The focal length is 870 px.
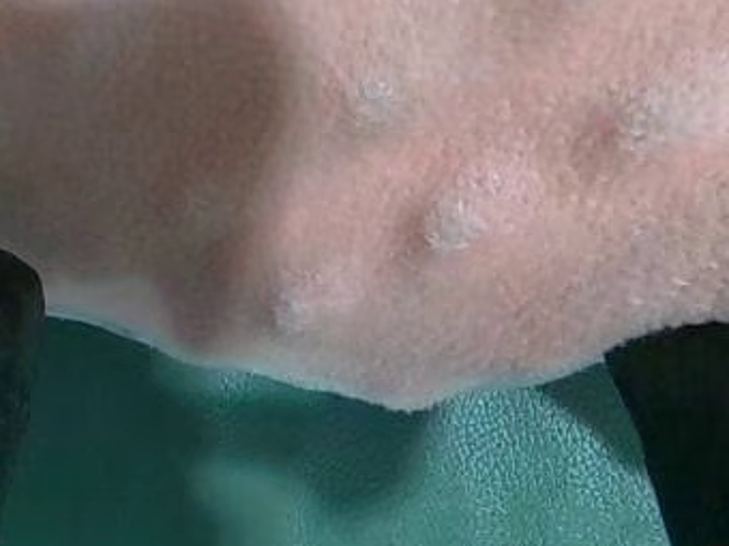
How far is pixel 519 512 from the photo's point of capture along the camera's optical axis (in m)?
0.161

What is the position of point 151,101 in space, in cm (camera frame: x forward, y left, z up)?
(8.5, 2.1, 1.7)

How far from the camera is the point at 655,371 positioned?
0.295ft

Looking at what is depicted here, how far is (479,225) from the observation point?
0.263ft

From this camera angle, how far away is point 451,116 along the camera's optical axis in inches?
3.09

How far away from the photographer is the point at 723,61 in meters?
0.071

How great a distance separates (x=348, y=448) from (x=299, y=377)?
2.75 inches

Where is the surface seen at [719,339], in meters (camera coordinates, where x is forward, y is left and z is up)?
(0.081, -0.031, -0.006)

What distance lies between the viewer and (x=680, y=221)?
0.250 ft

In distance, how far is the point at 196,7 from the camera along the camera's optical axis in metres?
0.079

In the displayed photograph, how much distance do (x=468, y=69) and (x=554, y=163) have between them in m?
0.011

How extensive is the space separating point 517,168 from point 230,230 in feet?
0.097

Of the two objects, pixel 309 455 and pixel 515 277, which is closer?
pixel 515 277

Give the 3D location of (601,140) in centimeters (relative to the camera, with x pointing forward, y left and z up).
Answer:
(7.5, -2.0, 1.1)

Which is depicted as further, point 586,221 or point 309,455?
point 309,455

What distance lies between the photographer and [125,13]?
82 millimetres

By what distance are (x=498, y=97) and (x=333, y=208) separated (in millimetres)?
19

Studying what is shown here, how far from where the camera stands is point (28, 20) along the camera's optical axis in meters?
0.085

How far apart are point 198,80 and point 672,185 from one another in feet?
0.142

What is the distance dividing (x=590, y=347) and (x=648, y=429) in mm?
13
